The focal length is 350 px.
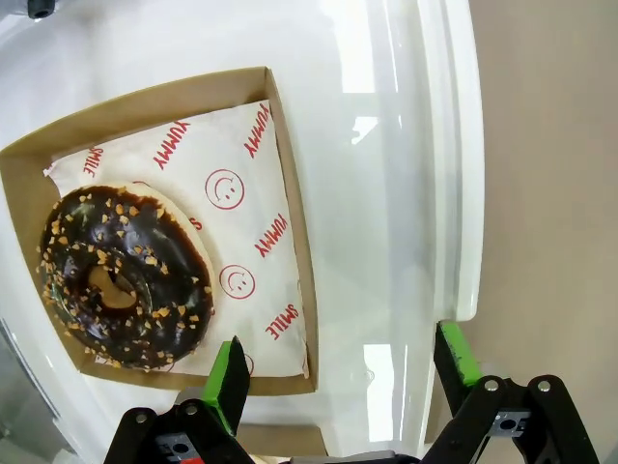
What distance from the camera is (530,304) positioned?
6.33 inches

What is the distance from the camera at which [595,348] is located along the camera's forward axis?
0.170 meters

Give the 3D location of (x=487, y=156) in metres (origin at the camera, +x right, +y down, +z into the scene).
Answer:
(0.079, -0.036, 0.137)

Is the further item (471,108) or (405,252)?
(405,252)

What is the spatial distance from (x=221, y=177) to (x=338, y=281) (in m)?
0.068

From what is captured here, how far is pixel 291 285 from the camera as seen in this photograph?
6.16 inches

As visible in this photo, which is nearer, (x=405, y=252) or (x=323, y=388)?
(x=405, y=252)

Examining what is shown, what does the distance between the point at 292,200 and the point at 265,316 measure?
0.058 metres

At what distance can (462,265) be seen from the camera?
128 millimetres

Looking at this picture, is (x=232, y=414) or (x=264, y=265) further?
(x=264, y=265)

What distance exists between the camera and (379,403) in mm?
178

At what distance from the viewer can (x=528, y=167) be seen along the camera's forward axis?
0.137 meters

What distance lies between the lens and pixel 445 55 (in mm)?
104

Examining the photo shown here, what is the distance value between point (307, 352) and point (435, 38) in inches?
5.67

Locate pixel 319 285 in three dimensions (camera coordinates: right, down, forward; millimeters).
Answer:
(5, 22, 156)

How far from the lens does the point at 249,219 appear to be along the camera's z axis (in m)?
0.147

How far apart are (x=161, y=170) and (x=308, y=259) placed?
75 mm
